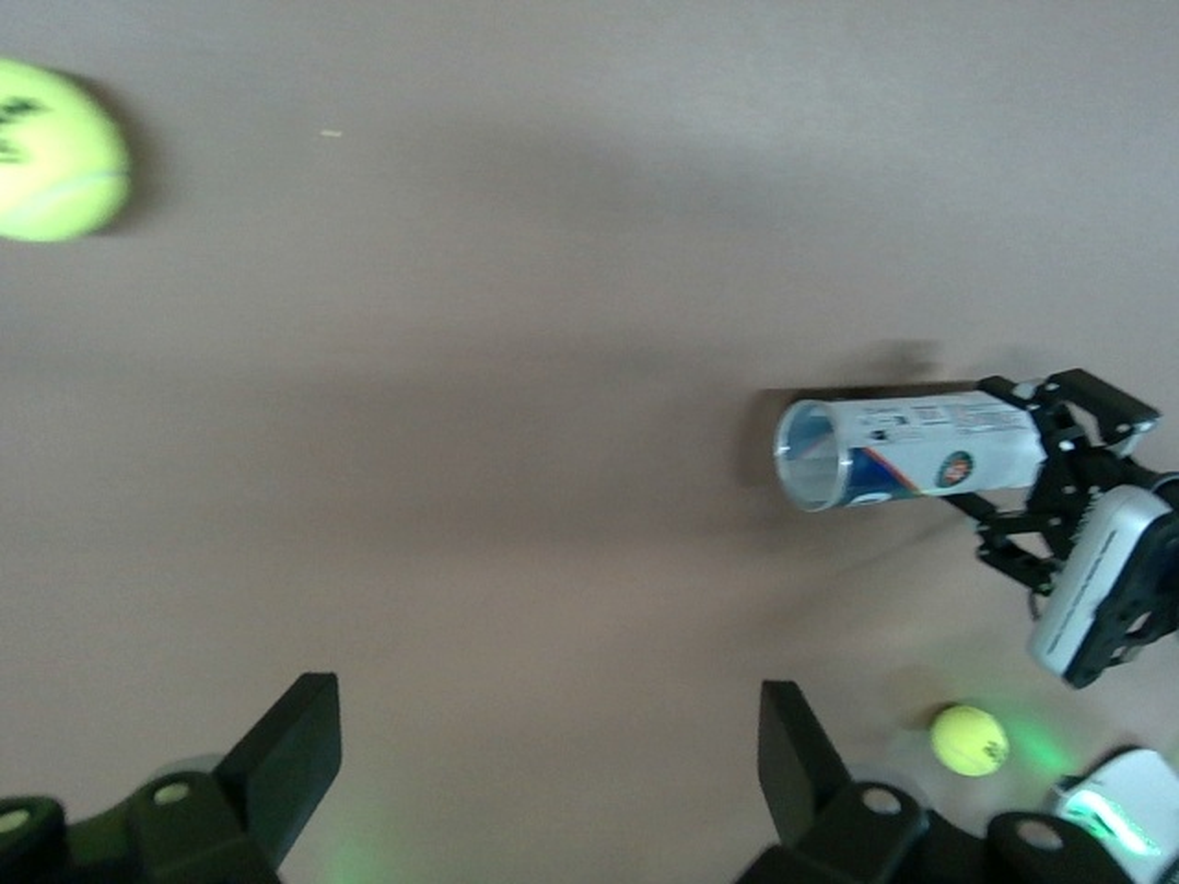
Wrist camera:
Q: How wide is the can at pixel <853, 452> from the gripper's point of view?
1. 1.3 cm
2. 6.2 cm
3. 2.9 cm
4. 0.6 cm
A: 2. 6.2 cm
Q: what is distance of the tennis ball at pixel <63, 151> to the camera
1. 13.3 cm
2. 28.1 cm
3. 19.3 cm
4. 40.9 cm
A: 2. 28.1 cm
Q: Estimate the real-world distance between the tennis ball at pixel <63, 151> and the can at pixel <853, 452>.
1. 74.6 cm
2. 41.1 cm
3. 22.6 cm
A: 2. 41.1 cm
